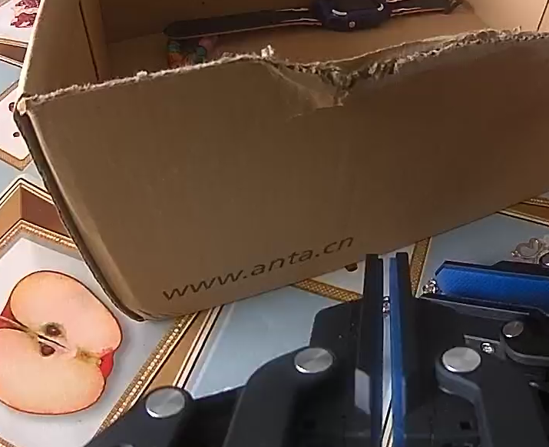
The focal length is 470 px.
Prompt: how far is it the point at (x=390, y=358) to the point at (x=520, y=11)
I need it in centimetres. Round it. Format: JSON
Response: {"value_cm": 31}

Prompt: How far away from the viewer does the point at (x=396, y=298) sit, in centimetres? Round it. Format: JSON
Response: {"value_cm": 10}

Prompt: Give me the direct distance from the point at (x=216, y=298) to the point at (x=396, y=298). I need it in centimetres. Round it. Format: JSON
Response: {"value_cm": 10}

